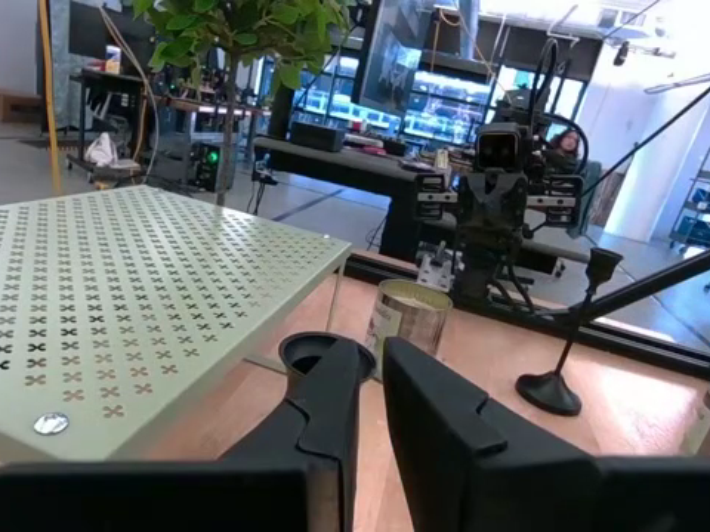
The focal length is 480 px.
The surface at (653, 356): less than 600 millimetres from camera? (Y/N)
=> N.
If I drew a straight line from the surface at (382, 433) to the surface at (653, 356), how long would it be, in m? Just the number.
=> 0.503
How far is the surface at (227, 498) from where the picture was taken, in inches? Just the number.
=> 1.4
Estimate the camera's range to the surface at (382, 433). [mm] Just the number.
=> 402
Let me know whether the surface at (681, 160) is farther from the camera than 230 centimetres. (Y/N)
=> Y.
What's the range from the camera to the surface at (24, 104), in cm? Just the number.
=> 523.8
